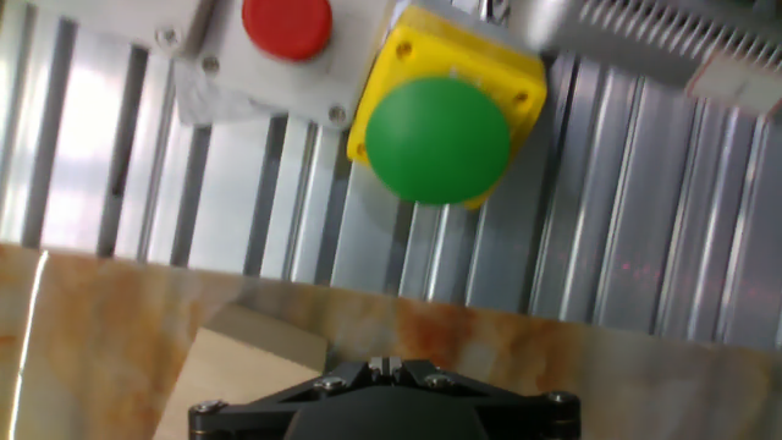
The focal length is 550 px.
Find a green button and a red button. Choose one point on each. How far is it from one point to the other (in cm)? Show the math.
Green button: at (438, 136), depth ≈ 21.9 cm
Red button: at (286, 23), depth ≈ 21.0 cm
Gap across the image ≈ 7.1 cm
Depth gap = 21.9 - 21.0 = 0.9 cm
Total distance = sqrt(gap across the image^2 + depth gap^2) = sqrt(7.1^2 + 0.9^2) = 7.2 cm
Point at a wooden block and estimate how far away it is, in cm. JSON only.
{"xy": [253, 356], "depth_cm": 25.6}
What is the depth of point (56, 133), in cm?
30.2
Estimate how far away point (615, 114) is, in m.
0.33
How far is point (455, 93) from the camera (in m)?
0.21
